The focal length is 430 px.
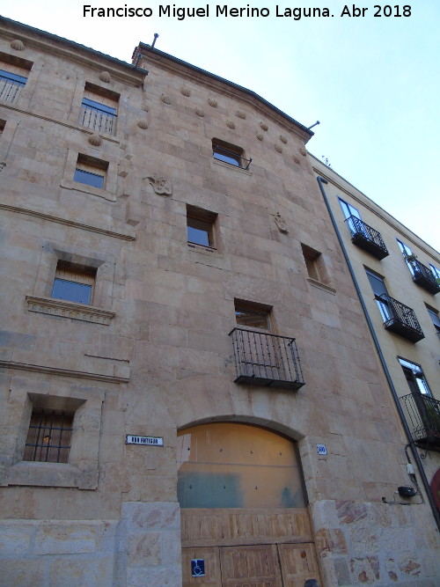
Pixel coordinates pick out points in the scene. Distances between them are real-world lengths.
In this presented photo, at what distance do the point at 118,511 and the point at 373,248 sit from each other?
1340 cm

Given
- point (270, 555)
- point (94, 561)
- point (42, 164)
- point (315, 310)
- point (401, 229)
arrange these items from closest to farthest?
point (94, 561), point (270, 555), point (42, 164), point (315, 310), point (401, 229)

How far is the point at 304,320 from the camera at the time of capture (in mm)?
11258

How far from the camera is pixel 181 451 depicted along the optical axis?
8.14 m

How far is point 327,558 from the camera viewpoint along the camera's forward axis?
320 inches

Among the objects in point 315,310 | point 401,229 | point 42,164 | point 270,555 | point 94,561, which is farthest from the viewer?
point 401,229

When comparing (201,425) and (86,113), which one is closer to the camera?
(201,425)

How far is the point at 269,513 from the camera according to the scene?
843 centimetres

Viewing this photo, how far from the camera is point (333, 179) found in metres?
18.5

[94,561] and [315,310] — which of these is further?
[315,310]

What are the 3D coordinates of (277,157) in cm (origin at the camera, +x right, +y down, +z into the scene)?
(209, -495, 1577)

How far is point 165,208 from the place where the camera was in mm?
10969

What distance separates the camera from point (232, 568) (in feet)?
24.6

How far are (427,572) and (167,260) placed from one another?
878 cm

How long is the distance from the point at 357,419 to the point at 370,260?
786cm

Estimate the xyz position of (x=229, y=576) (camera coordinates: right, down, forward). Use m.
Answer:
(0.16, 4.83, 7.39)

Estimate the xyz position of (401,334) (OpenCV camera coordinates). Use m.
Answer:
(6.18, 1.41, 14.77)

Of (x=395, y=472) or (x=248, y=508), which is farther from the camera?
(x=395, y=472)

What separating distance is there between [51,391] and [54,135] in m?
6.75

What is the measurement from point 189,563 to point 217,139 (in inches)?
469

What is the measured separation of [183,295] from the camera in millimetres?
9648

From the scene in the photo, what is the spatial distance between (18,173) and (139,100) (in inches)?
215

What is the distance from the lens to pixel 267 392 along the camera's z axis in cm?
942
